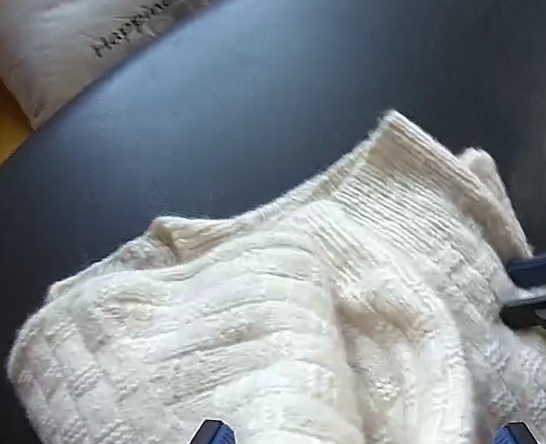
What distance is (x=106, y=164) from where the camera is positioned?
0.340 meters

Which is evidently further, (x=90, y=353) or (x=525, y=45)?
(x=525, y=45)

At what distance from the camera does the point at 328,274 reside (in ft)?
0.699

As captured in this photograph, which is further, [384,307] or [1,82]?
[1,82]

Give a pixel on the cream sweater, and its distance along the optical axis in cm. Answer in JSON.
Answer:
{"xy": [304, 348], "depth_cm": 17.7}

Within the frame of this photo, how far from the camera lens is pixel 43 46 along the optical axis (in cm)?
57.6

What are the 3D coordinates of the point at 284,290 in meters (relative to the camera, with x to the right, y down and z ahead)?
(0.005, 0.029, 0.197)

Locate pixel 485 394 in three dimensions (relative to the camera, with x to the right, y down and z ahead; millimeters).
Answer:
(109, 88, 209)

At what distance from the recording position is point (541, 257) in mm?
240

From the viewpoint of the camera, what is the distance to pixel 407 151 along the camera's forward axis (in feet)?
0.914

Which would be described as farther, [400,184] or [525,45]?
[525,45]

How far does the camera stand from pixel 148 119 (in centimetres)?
35.4

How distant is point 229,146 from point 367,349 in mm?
188

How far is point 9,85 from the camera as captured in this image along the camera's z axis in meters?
0.599

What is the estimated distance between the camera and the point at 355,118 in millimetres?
329

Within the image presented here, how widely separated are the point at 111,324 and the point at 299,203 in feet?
0.428

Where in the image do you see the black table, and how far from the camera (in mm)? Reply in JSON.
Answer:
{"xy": [439, 25], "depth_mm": 371}

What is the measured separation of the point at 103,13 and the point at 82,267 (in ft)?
1.504

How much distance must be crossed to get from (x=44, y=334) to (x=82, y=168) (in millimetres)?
162
